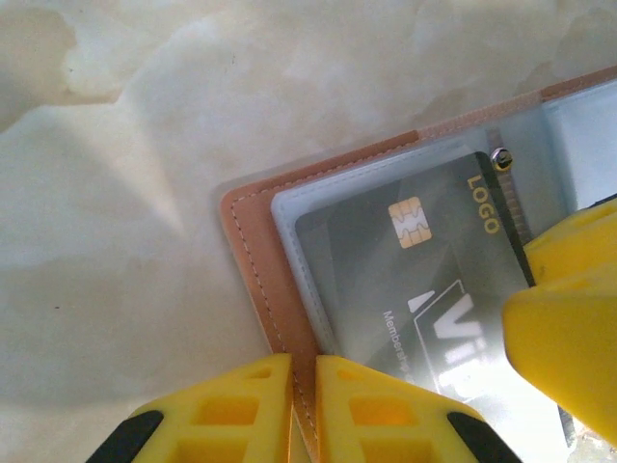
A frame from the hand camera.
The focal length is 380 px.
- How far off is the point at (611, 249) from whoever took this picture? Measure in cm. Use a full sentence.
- Seen from the camera, the point at (611, 249) lies at a depth of 8.8 cm.
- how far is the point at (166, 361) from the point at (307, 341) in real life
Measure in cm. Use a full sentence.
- The distance of the point at (307, 341) from the point at (166, 361) is about 3.4 cm.
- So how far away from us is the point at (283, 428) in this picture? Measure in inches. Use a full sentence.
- The estimated depth of the point at (283, 428) from the camera is 2.7 in.
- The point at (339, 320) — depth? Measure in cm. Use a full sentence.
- The point at (339, 320) has a depth from the camera of 8.8 cm.
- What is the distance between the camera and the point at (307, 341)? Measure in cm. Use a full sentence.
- The distance from the camera to the point at (307, 341) is 9.1 cm.
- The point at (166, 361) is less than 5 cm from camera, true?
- No
